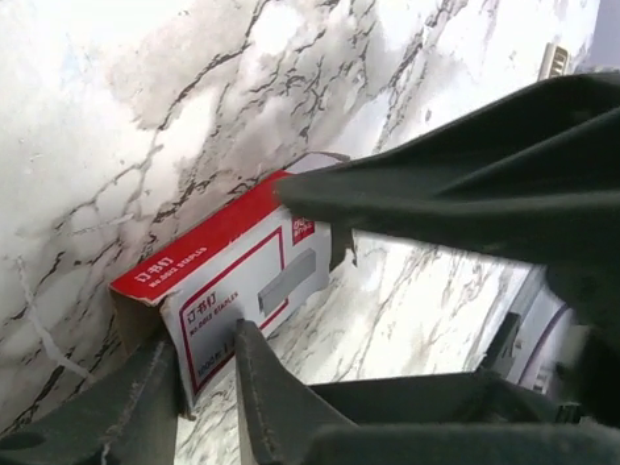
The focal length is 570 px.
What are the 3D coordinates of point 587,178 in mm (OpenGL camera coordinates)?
(59, 11, -131)

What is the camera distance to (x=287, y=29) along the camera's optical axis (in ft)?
0.539

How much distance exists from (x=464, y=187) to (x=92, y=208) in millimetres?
79

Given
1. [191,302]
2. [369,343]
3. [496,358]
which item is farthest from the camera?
[496,358]

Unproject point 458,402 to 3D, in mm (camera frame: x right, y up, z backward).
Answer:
(42, -49, -167)

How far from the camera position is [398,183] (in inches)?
5.16

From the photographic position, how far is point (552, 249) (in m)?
0.106

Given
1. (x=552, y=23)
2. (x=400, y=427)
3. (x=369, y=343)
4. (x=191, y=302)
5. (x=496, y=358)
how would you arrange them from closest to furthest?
(x=400, y=427) < (x=191, y=302) < (x=369, y=343) < (x=552, y=23) < (x=496, y=358)

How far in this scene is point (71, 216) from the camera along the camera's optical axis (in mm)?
114

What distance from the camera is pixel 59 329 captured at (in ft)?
0.385

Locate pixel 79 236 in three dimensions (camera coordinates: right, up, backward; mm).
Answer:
(-49, -1, -117)

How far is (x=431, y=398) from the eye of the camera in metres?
0.167

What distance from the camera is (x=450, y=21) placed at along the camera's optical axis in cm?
26.5

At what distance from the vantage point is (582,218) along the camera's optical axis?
0.101 metres

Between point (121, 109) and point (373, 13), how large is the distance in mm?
115

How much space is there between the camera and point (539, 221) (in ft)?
0.344

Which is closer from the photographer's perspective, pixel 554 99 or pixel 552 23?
pixel 554 99

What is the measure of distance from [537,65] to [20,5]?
1.259ft

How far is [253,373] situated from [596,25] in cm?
60.0

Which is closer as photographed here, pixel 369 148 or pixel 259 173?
pixel 259 173
